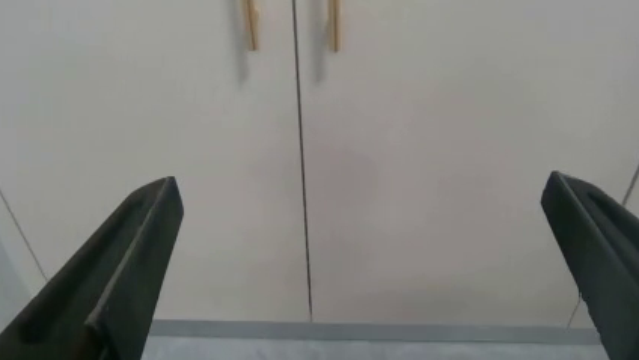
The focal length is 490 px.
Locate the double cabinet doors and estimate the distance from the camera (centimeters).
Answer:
(299,115), 56.3 centimeters

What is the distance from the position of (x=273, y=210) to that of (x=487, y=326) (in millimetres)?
392

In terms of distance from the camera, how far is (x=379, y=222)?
64.7cm

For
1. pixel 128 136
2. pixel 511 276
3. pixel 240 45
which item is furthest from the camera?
pixel 511 276

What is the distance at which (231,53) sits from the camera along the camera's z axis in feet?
1.724

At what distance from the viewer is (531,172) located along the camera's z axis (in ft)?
1.939

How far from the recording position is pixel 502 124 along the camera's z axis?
55.6 cm

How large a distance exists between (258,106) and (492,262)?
386mm

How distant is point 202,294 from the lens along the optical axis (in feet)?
2.432

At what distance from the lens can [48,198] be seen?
0.647 m

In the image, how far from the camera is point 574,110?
543mm

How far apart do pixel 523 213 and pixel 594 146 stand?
0.379 feet

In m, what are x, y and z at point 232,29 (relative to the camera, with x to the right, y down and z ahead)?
(-0.088, -0.151, 0.511)

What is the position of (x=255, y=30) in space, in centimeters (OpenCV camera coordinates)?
(-6.2, -14.4, 49.2)

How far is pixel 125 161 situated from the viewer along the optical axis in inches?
23.99

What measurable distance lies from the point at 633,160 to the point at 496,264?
0.216 m

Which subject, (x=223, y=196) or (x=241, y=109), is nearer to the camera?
(x=241, y=109)

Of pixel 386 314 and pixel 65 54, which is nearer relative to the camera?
pixel 65 54
